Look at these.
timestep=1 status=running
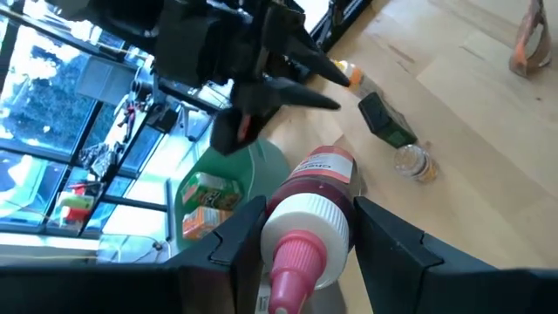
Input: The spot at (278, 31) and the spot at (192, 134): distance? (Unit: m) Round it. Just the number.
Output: 3.1
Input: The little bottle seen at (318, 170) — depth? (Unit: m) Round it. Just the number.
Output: 0.1
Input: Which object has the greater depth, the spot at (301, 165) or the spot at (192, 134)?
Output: spot at (192, 134)
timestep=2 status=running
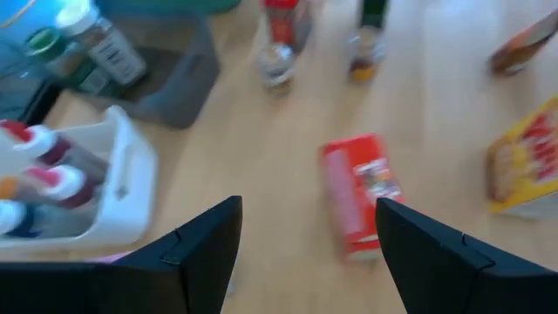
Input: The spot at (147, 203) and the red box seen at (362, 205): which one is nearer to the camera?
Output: red box seen at (362, 205)
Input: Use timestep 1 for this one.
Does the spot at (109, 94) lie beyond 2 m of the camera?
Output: yes
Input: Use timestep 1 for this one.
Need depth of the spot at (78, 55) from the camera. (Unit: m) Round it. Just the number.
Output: 2.8
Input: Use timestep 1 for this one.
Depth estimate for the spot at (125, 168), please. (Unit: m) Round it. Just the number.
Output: 4.0
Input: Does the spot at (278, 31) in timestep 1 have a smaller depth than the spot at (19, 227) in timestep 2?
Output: yes
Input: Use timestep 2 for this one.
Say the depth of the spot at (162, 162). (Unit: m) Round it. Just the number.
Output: 0.4
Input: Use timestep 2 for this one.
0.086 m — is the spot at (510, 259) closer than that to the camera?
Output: yes
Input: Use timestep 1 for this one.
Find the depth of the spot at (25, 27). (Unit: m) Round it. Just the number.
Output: 2.5
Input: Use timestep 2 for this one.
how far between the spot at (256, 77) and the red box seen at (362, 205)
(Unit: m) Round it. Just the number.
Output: 0.3
